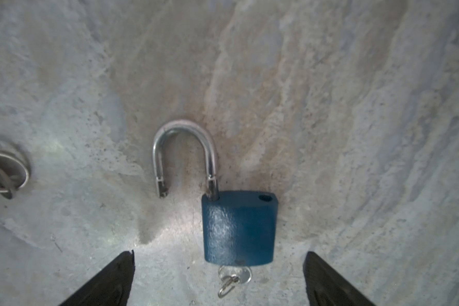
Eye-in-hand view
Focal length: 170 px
Input: What's the spacing between the jaw tips and the small blue padlock near 239,213?
Output: Around 3.3 cm
Input: For a straight-on approach to the shackle near 177,126, what lateral and vertical repositioning does the gripper need first?
Output: 1.6 cm to the left; 6.5 cm up
Input: Estimate how much forward motion is left before the fingertips draw even with the shackle near 177,126.
Output: Around 1.7 cm
